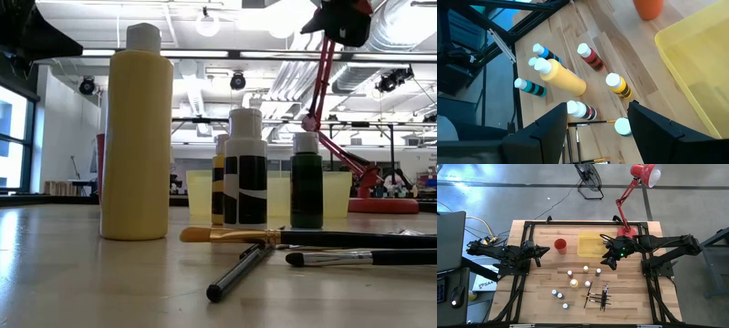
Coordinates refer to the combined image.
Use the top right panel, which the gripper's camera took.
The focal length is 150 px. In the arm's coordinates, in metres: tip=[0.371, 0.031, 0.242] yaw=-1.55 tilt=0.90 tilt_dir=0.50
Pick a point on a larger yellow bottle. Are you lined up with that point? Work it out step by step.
Larger yellow bottle: pixel (561, 75)
Going straight down, the gripper lands at: (650, 132)
Offset right in the picture ≈ -0.141 m
Offset up in the picture ≈ 0.110 m
Picture right, in the arm's axes = (cos(yaw), sin(yaw)) = (cos(-1.55), sin(-1.55)) = (0.021, -1.000)
Picture up, in the arm's axes = (-sin(yaw), cos(yaw)) = (1.000, 0.021)
Move = offset right · picture right + offset up · picture up = -0.141 · (0.021, -1.000) + 0.110 · (1.000, 0.021) = (0.107, 0.143) m
Target = tip + move = (0.371, 0.031) + (0.107, 0.143) = (0.478, 0.174) m
Distance to move = √(0.107² + 0.143²) = 0.179 m
Lined up (within 0.02 m)? 0.179 ≥ 0.02, so no
